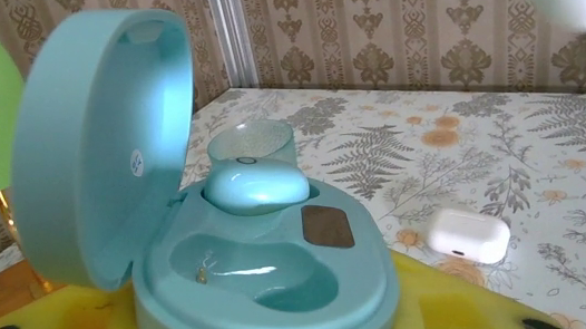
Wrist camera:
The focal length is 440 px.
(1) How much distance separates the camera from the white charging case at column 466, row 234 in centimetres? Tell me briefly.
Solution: Around 33.1 centimetres.
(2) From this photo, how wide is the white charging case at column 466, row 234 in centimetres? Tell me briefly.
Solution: Approximately 3.8 centimetres.
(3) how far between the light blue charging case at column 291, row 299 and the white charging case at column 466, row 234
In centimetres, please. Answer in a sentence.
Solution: It comes to 31.6 centimetres.
